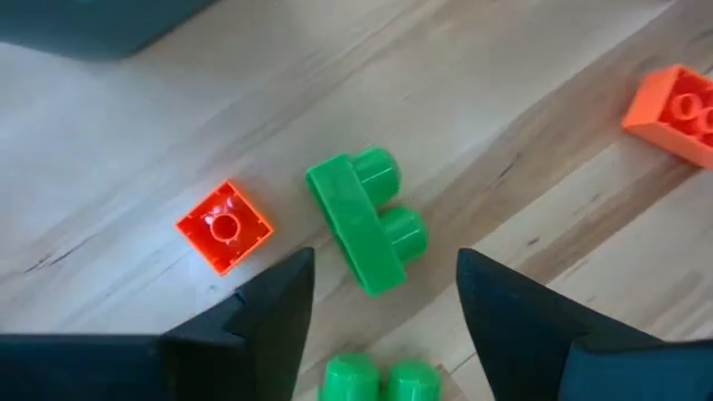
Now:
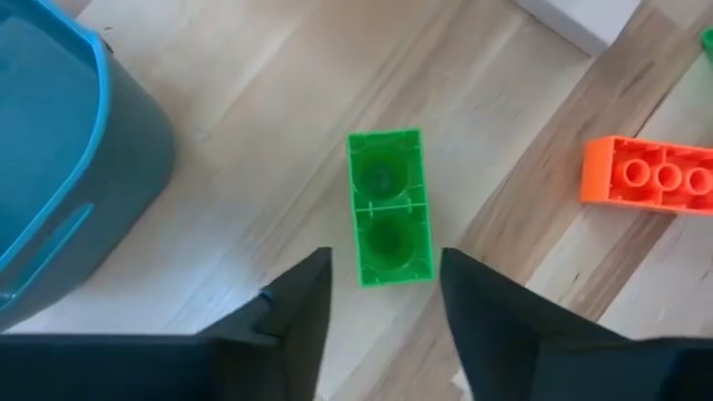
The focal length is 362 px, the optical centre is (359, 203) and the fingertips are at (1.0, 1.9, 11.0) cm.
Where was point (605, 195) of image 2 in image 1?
[655, 118]
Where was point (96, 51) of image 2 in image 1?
out of view
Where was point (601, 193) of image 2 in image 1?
[651, 116]
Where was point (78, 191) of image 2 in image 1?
out of view
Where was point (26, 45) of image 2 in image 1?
out of view
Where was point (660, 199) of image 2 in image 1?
[700, 137]
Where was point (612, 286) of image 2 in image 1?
[622, 217]
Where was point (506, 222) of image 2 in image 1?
[550, 126]
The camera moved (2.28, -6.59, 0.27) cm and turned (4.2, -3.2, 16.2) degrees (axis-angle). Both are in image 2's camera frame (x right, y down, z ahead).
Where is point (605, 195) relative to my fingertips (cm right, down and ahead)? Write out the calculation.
In image 1: (655, 118)
Lens distortion: small
Without the rotation = (655, 118) rotated by (-4.2, 3.2, -16.2) degrees = (649, 59)
Disparity in y = 59 - 195 = -136 px
Pixels from centre = 59 - 203 = -144 px
Depth = (focal length * move down - pixels from centre * move ahead) / disparity = (362 * (-6.59) - (-144) * 0.27) / (-136) = (-2385.58 - (-38.88)) / (-136) = -2346.7 / (-136) = 17.3 cm
Right of the camera = (x - centre x) * depth / focal length = (605 - 359) * 17.3 / 362 = 11.8 cm
Down from the camera = (y - centre y) * depth / focal length = (195 - 203) * 17.3 / 362 = -0.4 cm
From the fingertips = (right, down, depth) - fingertips = (11.8, -0.4, 17.3) - (1.0, 1.9, 11.0) = (10.8, -2.3, 6.3) cm
Between the fingers? no
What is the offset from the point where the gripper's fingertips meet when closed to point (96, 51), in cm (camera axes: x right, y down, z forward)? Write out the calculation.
In image 1: out of view, so can't triangulate
Depth by eye ~ 10.2 cm
Right of the camera = (x - centre x) * depth / focal length = (96 - 359) * 10.2 / 362 = -7.4 cm
Down from the camera = (y - centre y) * depth / focal length = (51 - 203) * 10.2 / 362 = -4.3 cm
From the fingertips = (right, down, depth) - fingertips = (-7.4, -4.3, 10.2) - (1.0, 1.9, 11.0) = (-8.4, -6.2, -0.8) cm
Between the fingers? no
